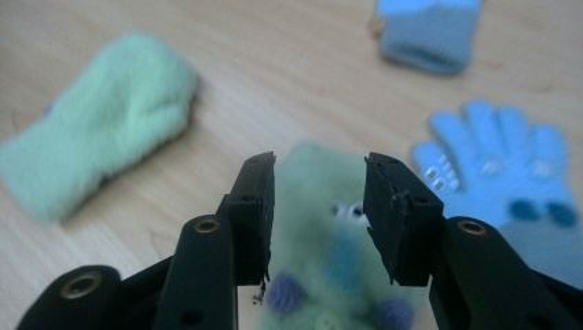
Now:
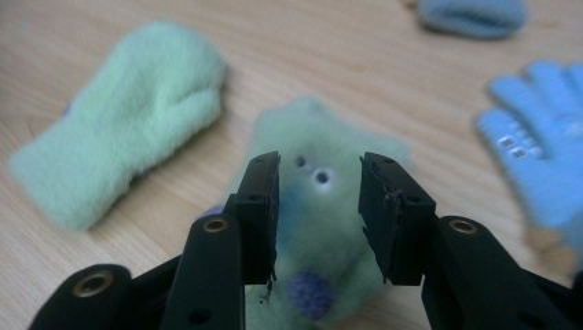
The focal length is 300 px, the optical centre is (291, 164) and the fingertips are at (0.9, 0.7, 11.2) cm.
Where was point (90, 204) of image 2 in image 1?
[61, 199]
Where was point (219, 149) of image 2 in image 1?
[186, 157]
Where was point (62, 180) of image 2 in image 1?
[38, 176]
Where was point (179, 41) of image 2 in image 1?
[154, 57]
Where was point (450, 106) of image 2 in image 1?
[393, 135]
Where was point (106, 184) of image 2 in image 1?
[77, 184]
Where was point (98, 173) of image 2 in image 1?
[71, 173]
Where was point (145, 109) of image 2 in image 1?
[118, 118]
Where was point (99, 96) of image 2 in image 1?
[78, 102]
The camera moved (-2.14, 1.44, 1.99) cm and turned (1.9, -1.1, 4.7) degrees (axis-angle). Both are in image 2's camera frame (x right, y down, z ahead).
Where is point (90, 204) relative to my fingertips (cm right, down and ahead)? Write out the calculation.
In image 1: (61, 199)
Lens distortion: small
Corrected for the turn = (61, 199) rotated by (-1.9, 1.1, -4.7) degrees = (73, 227)
Disparity in y = 227 - 204 = 23 px
Pixels from centre = 227 - 164 = 63 px
Depth = (focal length × move down - pixels from centre × move ahead) / disparity = (300 × 1.44 - 63 × 1.99) / 23 = (432 - 125.37) / 23 = 306.63 / 23 = 13.3 cm
Right of the camera = (x - centre x) × depth / focal length = (90 - 291) × 13.3 / 300 = -8.9 cm
Down from the camera = (y - centre y) × depth / focal length = (204 - 164) × 13.3 / 300 = 1.8 cm
From the fingertips = (right, down, depth) - fingertips = (-8.9, 1.8, 13.3) - (0.9, 0.7, 11.2) = (-9.8, 1.1, 2.1) cm
Between the fingers? no
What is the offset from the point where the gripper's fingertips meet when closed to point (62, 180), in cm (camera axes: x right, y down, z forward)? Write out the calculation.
In image 1: (38, 176)
Lens distortion: small
Corrected for the turn = (38, 176) rotated by (-1.9, 1.1, -4.7) degrees = (49, 206)
Disparity in y = 206 - 180 = 26 px
Pixels from centre = 206 - 164 = 42 px
Depth = (focal length × move down - pixels from centre × move ahead) / disparity = (300 × 1.44 - 42 × 1.99) / 26 = (432 - 83.58) / 26 = 348.42 / 26 = 13.4 cm
Right of the camera = (x - centre x) × depth / focal length = (62 - 291) × 13.4 / 300 = -10.2 cm
Down from the camera = (y - centre y) × depth / focal length = (180 - 164) × 13.4 / 300 = 0.7 cm
From the fingertips = (right, down, depth) - fingertips = (-10.2, 0.7, 13.4) - (0.9, 0.7, 11.2) = (-11.1, 0.0, 2.2) cm
Between the fingers? no
